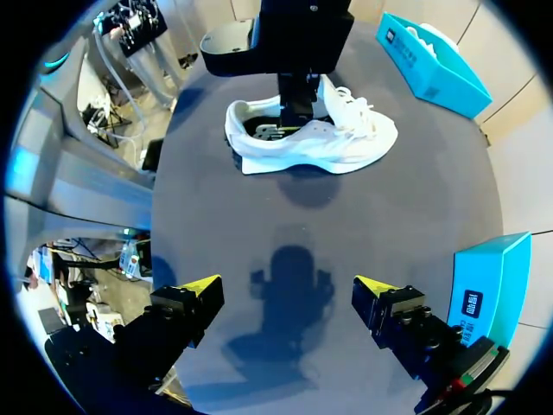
Input: is the spot at x=371, y=287 closer than 50 mm to the camera
(A) No
(B) Yes
Output: (A)
Input: is the spot at x=340, y=277 closer than 500 mm to the camera
(A) No
(B) Yes
Output: (B)
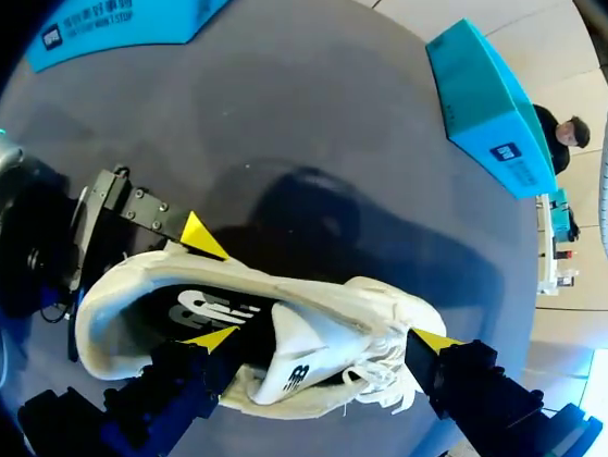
Input: is the spot at x=310, y=237 closer than 150 mm to the camera
(A) Yes
(B) No
Output: (B)
Input: is the spot at x=237, y=318 closer than 230 mm to the camera
(A) No
(B) Yes
Output: (B)
